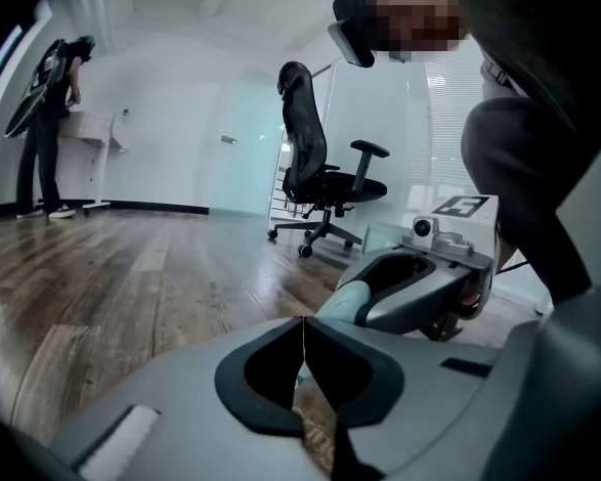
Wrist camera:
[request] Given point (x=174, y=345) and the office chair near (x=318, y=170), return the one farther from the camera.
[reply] office chair near (x=318, y=170)
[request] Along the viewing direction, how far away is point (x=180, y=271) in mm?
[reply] 355
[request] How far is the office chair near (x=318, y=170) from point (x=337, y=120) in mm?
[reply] 1260
